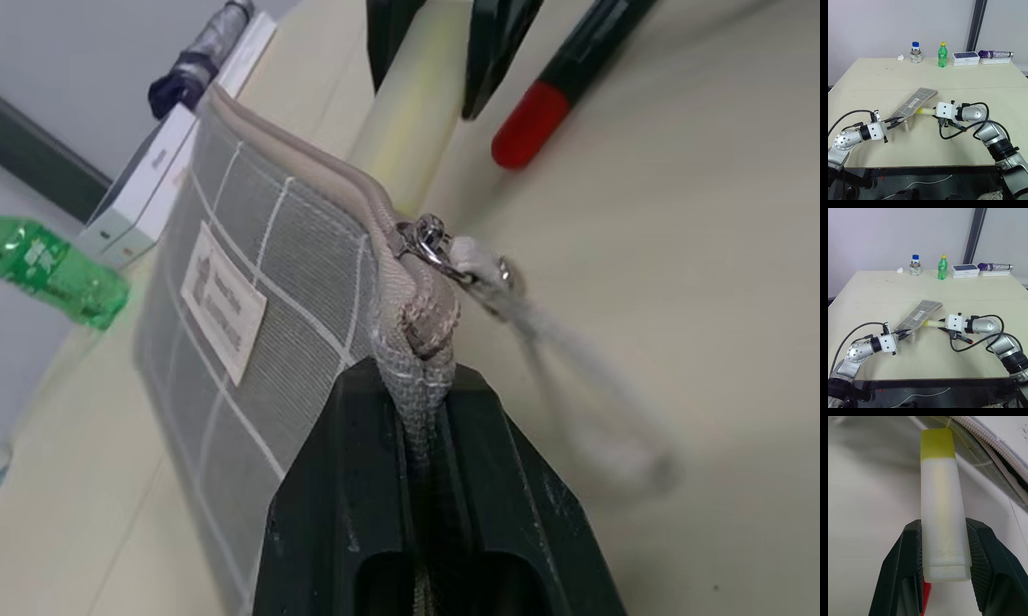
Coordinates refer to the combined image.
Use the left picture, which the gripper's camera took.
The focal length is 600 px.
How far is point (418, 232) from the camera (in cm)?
10.4
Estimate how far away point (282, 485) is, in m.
0.068
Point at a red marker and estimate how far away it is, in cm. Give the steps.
Pixel: (587, 50)
Edges: (566, 41), (604, 70)
Size in the image = √((604 − 566)² + (70 − 41)²) = 48 px
Physical size ≈ 1.9 cm
Distance from the camera = focal length × physical size ÷ size in the image = 600 × 1.9 ÷ 48 = 23.8 cm
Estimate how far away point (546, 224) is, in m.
0.203
